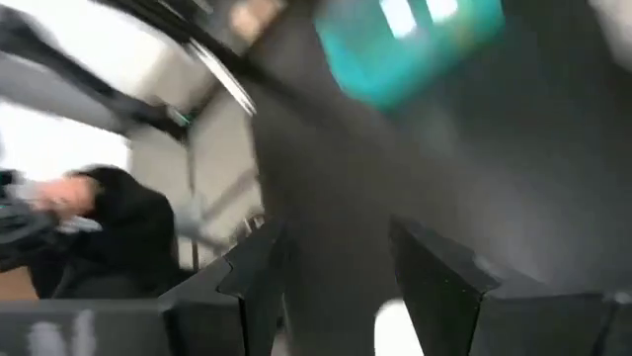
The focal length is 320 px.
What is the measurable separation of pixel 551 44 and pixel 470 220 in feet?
0.602

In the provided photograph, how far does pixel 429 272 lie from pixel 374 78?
1.357 feet

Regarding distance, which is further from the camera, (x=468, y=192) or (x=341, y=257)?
(x=341, y=257)

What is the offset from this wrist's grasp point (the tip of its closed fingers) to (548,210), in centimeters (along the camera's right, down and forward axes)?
(18.2, 0.9, 15.2)

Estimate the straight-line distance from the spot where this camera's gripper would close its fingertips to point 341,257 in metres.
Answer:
0.301

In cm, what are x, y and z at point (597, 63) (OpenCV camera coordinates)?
(24.0, -9.5, 26.8)

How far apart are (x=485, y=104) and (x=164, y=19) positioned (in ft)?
1.876

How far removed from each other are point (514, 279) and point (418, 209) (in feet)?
0.951

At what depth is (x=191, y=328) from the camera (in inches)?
1.53

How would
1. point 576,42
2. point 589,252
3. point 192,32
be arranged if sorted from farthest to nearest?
1. point 192,32
2. point 576,42
3. point 589,252

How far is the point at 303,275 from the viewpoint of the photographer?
1.422 ft

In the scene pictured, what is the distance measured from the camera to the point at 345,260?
39.1cm

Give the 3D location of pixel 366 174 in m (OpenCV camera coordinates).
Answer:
(0.067, -0.003, 0.410)

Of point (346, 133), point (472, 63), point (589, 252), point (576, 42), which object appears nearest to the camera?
point (589, 252)

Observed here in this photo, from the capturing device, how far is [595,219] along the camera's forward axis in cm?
23.8

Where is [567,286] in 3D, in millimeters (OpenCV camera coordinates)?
(191, 82, 238)

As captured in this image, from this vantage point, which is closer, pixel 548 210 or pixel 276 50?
pixel 548 210

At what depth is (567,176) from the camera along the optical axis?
10.19 inches

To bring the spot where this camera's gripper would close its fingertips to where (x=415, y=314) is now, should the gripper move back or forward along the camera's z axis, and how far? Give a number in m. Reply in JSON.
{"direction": "back", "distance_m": 0.022}

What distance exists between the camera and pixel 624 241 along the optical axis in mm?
224

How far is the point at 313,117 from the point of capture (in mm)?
531

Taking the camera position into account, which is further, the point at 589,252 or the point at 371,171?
the point at 371,171

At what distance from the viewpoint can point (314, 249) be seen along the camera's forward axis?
1.421ft

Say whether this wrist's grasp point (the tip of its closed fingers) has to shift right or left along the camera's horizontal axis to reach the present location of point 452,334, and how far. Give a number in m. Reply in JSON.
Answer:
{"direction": "right", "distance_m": 0.020}

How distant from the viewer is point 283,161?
55.0cm

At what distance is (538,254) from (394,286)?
0.136 meters

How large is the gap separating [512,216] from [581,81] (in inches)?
5.08
